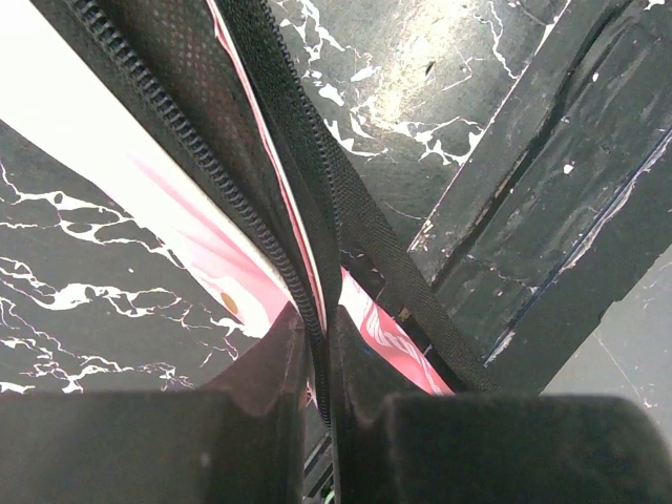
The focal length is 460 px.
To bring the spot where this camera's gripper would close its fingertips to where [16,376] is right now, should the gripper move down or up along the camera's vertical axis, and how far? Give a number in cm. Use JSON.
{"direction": "down", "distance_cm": 6.5}

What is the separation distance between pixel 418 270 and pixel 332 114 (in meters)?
0.11

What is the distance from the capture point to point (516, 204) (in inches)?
11.34

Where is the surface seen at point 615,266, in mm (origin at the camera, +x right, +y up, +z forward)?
(187, -9, 307)

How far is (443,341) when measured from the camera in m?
0.32

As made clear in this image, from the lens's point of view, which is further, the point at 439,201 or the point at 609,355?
the point at 609,355

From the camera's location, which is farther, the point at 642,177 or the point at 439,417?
the point at 642,177

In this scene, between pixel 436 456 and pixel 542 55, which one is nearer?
pixel 436 456

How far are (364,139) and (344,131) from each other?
1.2 centimetres

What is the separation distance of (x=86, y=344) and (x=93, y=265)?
6.0 cm

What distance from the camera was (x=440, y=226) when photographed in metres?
0.29

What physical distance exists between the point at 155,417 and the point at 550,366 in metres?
0.36

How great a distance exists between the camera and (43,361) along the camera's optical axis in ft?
0.97

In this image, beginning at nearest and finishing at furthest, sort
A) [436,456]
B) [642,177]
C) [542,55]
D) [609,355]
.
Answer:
1. [436,456]
2. [542,55]
3. [642,177]
4. [609,355]

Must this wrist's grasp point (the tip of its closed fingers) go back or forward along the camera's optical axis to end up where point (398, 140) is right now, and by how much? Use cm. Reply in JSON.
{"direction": "forward", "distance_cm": 11.2}

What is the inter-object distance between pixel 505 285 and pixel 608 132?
0.364 feet

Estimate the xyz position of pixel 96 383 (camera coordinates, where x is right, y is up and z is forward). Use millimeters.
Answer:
(-165, -90, 306)

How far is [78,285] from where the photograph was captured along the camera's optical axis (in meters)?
0.28

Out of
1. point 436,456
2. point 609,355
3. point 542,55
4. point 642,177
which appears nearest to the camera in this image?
point 436,456

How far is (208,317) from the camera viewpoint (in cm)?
29.4

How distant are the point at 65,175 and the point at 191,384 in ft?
0.52

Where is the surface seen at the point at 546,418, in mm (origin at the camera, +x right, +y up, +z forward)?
(15, -12, 33)

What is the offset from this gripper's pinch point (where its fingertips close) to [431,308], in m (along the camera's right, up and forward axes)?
(0.069, -0.018, 0.155)

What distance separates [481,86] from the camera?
0.833 ft

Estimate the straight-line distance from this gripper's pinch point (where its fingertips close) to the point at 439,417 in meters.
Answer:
0.12

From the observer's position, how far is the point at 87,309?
0.930ft

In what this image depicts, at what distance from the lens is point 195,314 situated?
0.960 feet
